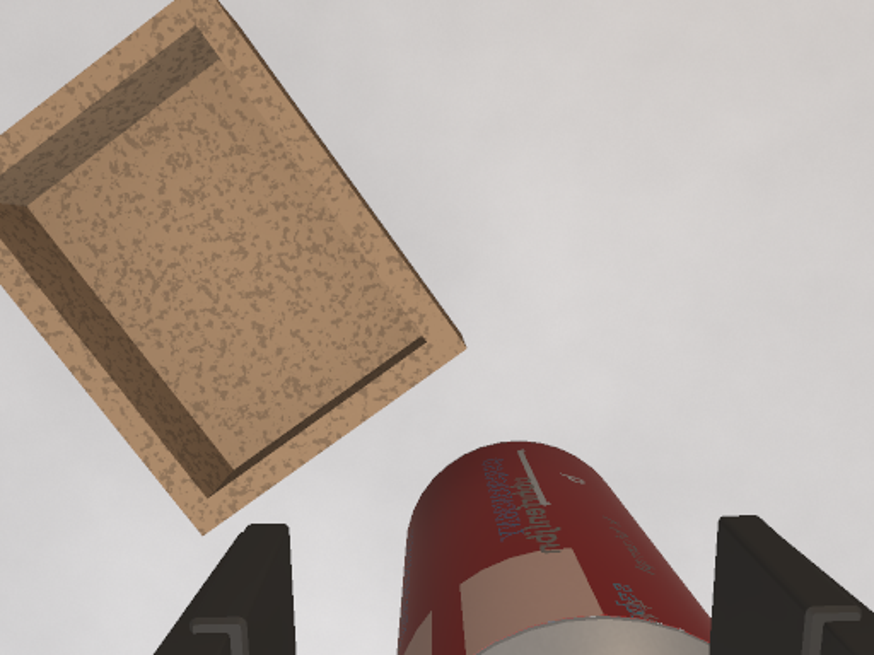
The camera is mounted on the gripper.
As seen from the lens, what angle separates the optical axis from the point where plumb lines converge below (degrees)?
7

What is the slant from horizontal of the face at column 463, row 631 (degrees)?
90

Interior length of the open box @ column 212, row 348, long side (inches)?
4.0

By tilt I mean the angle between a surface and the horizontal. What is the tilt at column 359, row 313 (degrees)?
0

